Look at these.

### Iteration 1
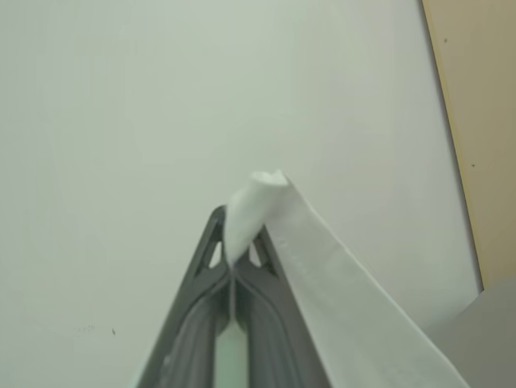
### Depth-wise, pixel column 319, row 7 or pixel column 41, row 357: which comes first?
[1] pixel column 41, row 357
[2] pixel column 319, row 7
1

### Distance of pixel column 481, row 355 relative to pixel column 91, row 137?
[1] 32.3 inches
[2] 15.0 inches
1


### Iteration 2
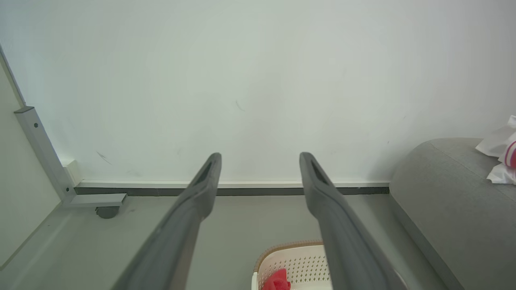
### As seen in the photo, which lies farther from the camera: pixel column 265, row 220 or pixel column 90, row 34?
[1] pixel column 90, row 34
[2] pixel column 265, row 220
2

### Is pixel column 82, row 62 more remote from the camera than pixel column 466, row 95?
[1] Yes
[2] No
2

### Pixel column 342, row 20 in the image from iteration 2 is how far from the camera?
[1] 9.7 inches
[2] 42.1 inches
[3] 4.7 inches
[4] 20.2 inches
4


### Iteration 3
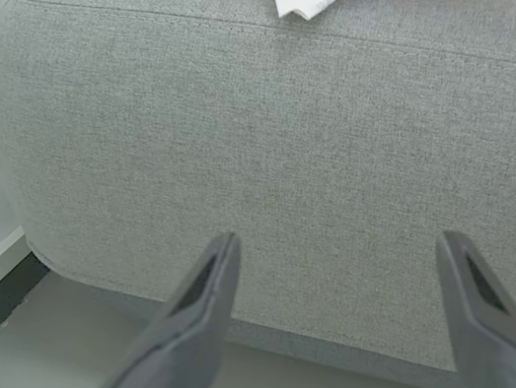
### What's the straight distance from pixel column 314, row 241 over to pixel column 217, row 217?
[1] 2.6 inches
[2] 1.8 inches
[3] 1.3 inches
1

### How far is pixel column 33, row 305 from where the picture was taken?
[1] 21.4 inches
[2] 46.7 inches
1

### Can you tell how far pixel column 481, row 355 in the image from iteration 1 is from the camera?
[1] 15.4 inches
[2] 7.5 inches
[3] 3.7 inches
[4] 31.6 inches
4


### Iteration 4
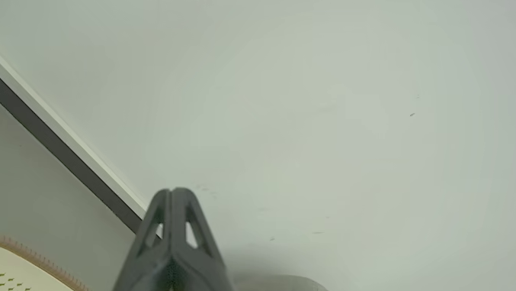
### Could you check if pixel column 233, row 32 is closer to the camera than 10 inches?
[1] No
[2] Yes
1

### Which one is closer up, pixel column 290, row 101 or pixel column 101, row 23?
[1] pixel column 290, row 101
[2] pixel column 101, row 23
2

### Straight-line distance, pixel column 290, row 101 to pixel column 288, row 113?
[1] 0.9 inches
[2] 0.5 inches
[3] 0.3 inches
1

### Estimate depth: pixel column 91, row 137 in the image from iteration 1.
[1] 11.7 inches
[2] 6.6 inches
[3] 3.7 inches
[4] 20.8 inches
4

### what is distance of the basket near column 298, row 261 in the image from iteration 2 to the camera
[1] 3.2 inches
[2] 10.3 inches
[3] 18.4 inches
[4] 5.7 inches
3

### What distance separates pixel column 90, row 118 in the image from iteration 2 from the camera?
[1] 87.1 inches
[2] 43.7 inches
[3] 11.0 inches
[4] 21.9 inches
4

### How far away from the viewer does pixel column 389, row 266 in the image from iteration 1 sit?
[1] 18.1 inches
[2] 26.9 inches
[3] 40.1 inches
3

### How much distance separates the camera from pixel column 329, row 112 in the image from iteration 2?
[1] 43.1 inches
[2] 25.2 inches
2

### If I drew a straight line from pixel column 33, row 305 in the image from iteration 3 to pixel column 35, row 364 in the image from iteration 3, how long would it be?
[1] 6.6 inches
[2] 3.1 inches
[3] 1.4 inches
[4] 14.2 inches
2

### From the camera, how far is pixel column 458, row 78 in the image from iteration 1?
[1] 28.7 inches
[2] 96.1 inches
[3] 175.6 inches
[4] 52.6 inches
4

